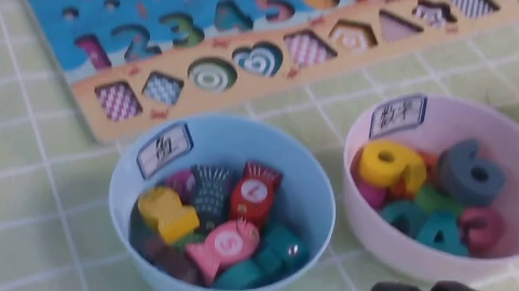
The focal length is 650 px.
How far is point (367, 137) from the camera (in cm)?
40.2
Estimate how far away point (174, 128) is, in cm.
37.8
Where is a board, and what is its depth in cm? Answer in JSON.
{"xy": [213, 24], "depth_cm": 49.7}
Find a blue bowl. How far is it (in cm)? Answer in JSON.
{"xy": [201, 139], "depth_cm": 39.0}
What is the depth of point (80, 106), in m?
0.44
